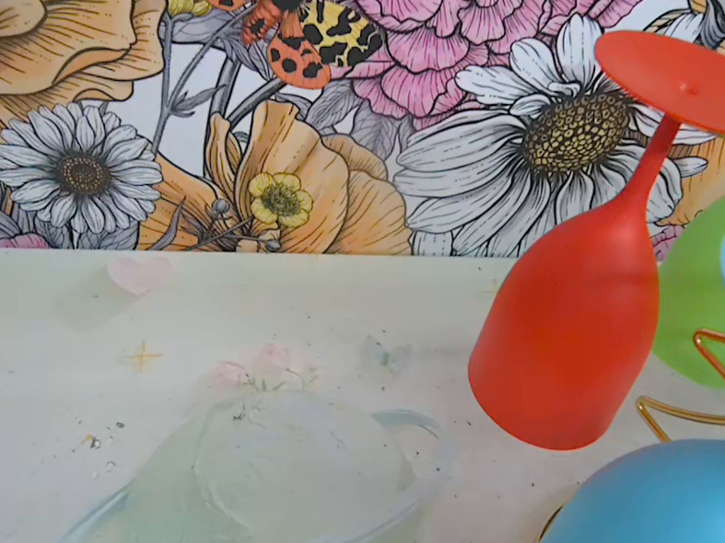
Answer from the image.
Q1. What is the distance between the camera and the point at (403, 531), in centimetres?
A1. 41.3

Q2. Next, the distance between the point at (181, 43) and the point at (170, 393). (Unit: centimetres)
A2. 25.2

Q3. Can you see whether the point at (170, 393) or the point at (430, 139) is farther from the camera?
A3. point at (430, 139)

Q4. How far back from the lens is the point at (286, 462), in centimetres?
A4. 44.4

